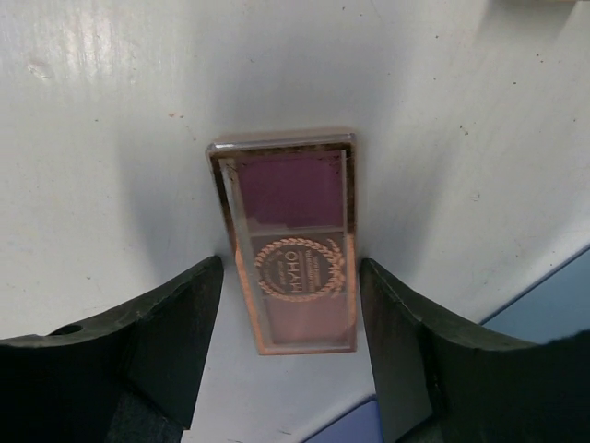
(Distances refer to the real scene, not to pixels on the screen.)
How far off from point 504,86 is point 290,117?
64 millimetres

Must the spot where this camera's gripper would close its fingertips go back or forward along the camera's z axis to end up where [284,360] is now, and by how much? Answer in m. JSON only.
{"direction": "forward", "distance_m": 0.040}

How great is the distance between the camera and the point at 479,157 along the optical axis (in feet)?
0.391

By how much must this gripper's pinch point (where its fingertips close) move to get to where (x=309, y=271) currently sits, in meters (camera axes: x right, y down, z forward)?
(0.008, 0.002, -0.003)

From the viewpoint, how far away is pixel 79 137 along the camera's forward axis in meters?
0.119

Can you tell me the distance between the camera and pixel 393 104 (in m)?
0.110

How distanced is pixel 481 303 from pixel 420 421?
0.103 meters

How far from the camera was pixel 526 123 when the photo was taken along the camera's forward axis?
0.367 ft

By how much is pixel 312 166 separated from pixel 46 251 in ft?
0.389

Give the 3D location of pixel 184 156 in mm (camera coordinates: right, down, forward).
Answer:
(-40, -21, 122)

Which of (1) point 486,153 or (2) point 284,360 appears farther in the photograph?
(2) point 284,360

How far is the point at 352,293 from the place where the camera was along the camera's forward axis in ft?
0.504

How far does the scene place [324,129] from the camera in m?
0.116

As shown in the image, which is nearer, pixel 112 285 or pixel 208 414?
pixel 112 285

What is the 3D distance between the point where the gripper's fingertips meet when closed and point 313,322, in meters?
0.034

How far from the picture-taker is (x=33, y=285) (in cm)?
16.2

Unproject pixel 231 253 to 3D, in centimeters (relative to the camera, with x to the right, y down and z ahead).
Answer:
(-2.9, 1.4, 14.7)

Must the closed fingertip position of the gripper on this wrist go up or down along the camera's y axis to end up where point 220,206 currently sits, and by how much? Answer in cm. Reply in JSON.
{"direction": "up", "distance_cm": 2.4}

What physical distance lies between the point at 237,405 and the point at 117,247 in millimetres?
129

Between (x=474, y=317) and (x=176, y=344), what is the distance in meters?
0.132

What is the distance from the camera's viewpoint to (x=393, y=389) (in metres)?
0.096

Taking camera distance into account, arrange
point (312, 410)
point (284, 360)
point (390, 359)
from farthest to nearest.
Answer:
point (312, 410) > point (284, 360) > point (390, 359)

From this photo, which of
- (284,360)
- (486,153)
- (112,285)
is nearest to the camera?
(486,153)

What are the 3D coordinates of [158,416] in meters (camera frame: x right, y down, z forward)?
(-0.036, 0.049, 0.089)

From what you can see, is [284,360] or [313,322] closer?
[313,322]

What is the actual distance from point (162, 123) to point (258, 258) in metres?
0.060

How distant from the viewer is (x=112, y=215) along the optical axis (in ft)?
0.451
